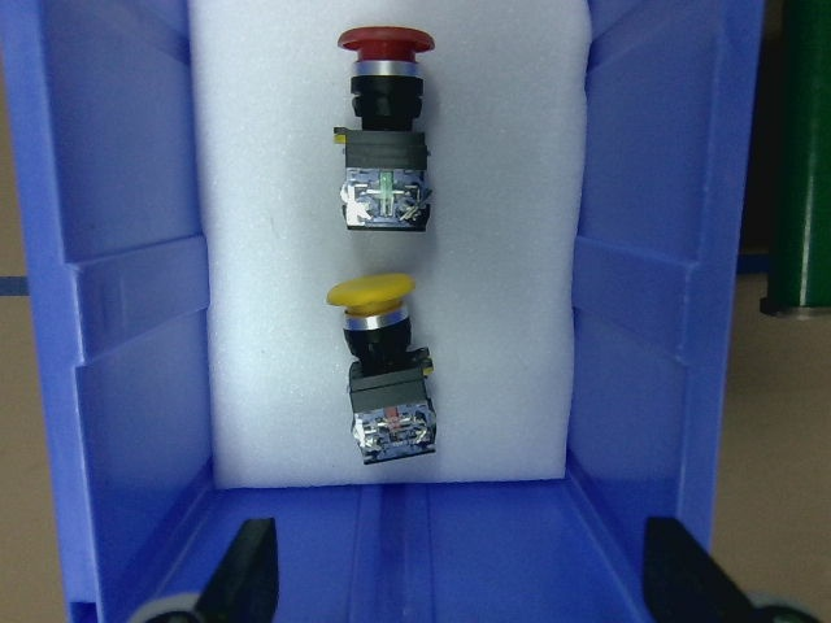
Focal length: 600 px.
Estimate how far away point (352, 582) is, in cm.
23.3
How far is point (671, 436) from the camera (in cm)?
19.2
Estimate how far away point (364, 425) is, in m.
0.26
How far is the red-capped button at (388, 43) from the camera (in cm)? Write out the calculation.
Real size: about 3.7 cm
Opposite edges: (338, 42), (434, 44)
Apparent size = sqrt((434 - 338)^2 + (44 - 42)^2) = 96 px
Depth = focal length * real size / apparent size = 600 * 3.7 / 96 = 23.1 cm
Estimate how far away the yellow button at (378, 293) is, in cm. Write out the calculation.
Real size: about 3.6 cm
Opposite edges: (327, 301), (412, 289)
Apparent size = sqrt((412 - 327)^2 + (301 - 289)^2) = 86 px
Depth = focal length * real size / apparent size = 600 * 3.6 / 86 = 25.1 cm
